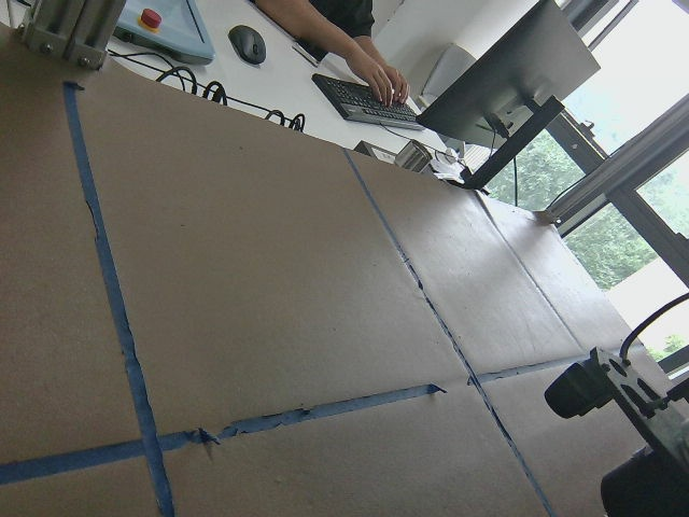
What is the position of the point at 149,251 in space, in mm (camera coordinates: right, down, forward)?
(-155, -8, 397)

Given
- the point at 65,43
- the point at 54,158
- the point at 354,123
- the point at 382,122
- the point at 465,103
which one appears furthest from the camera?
the point at 382,122

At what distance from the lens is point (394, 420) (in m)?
0.457

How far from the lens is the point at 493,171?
1206 mm

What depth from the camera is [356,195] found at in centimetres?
70.2

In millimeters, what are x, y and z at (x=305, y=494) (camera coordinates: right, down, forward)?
(-28, 162, 347)

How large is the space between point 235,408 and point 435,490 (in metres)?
0.197

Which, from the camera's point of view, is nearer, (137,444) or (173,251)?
(137,444)

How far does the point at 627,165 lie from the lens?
4.230 feet

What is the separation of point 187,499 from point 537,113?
3.614 feet

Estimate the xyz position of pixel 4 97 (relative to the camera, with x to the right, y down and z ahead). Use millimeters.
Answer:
(-274, -132, 400)

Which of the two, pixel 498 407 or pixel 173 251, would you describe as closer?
pixel 173 251

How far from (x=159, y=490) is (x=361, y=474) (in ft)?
0.530

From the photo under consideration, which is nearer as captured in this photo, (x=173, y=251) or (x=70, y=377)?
(x=70, y=377)

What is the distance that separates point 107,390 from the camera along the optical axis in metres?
0.306

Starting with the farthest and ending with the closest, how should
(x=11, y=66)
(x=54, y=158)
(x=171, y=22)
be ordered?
(x=171, y=22) > (x=11, y=66) > (x=54, y=158)

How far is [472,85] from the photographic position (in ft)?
3.256

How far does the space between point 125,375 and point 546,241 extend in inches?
43.18

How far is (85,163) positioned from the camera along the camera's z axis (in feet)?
1.353

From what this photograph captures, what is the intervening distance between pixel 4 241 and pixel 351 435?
28.8cm

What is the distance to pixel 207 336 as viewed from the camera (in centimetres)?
38.1

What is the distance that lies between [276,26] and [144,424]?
47.42 inches

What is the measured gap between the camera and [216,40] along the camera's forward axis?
3.271 feet
